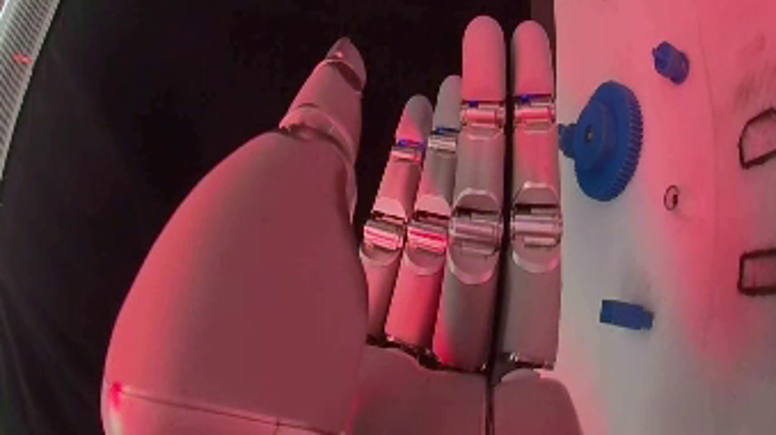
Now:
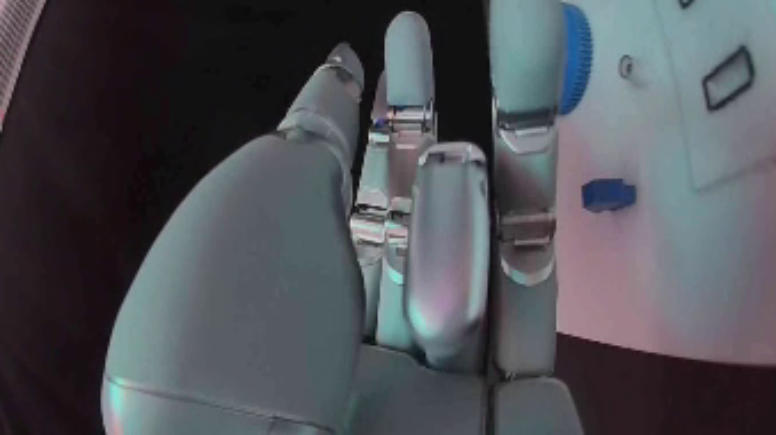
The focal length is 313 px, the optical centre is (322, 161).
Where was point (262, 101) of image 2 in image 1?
[292, 88]
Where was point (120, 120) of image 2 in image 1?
[148, 84]
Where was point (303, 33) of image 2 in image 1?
[340, 22]
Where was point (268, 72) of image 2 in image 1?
[301, 58]
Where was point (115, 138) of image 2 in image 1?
[142, 102]
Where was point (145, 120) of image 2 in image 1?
[173, 88]
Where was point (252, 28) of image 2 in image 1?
[289, 10]
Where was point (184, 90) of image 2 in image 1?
[214, 63]
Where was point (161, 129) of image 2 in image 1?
[189, 100]
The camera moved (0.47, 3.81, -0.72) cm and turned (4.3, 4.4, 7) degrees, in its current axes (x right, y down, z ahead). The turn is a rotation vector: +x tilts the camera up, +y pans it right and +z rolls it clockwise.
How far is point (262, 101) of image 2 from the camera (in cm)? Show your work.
Match in image 1: (292, 88)
Lens distortion: too large to triangulate
Depth ~ 65.1 cm
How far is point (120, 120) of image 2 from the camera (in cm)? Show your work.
Match in image 1: (148, 84)
Lens distortion: too large to triangulate
Depth ~ 71.3 cm
